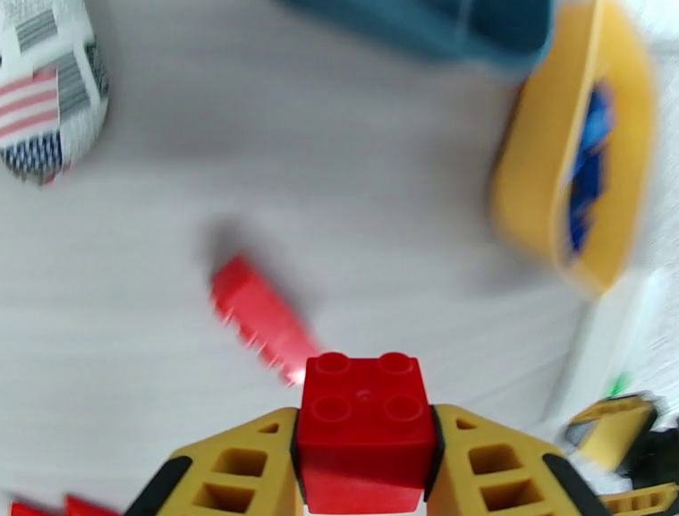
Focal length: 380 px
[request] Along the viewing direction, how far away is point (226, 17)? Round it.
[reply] 14 centimetres
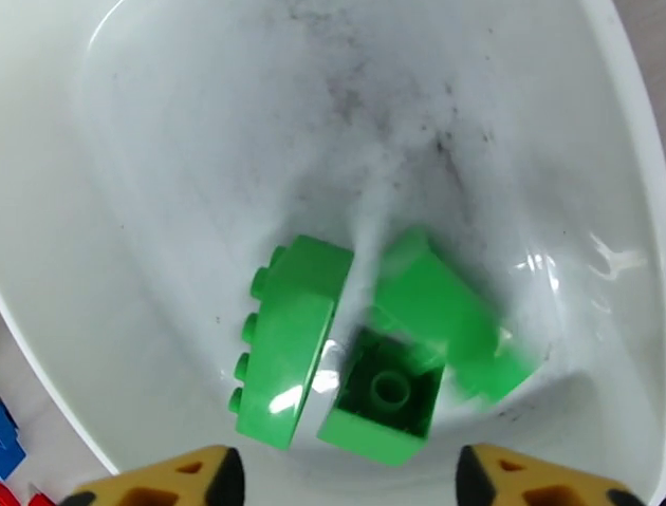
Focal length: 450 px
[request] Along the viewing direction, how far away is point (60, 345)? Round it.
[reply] 12 centimetres
